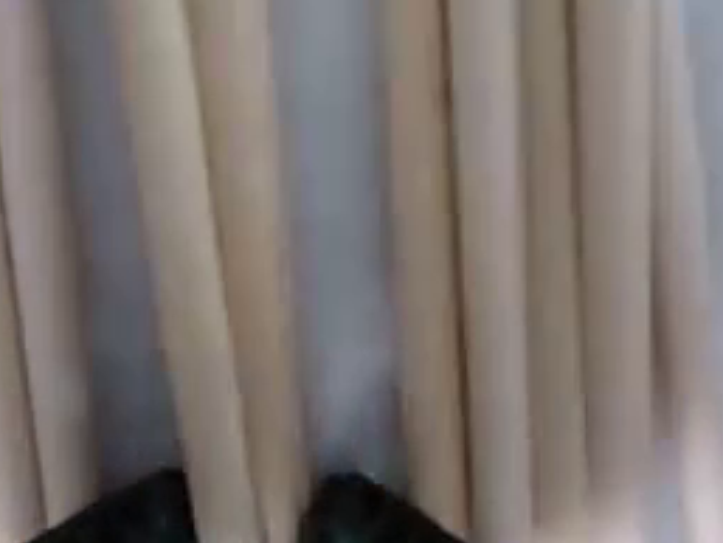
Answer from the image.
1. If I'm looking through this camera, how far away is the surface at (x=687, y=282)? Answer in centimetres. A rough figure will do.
13 cm.
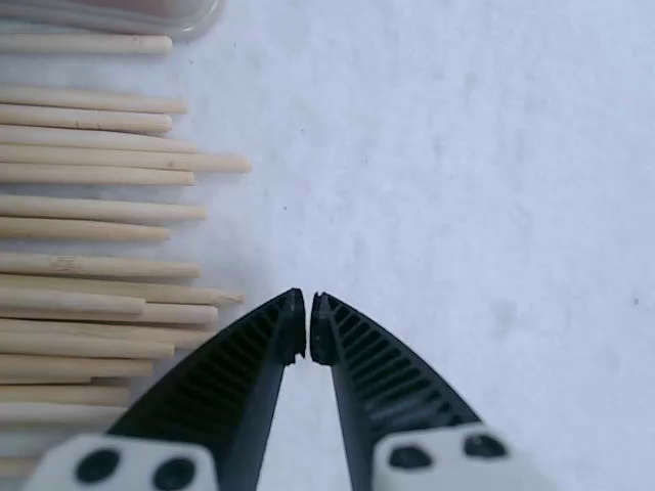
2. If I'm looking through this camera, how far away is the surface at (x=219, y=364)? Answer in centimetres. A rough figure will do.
10 cm.
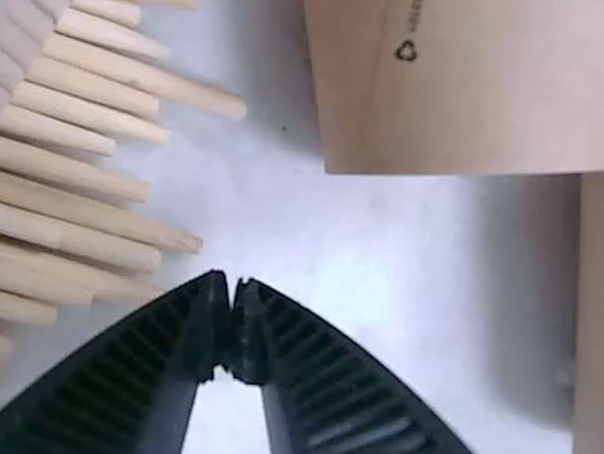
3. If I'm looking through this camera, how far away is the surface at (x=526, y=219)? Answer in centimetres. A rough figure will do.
18 cm.
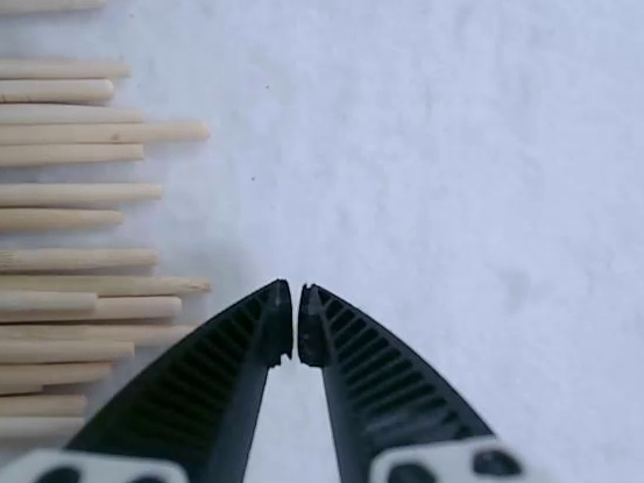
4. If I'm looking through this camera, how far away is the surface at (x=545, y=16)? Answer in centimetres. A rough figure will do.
19 cm.
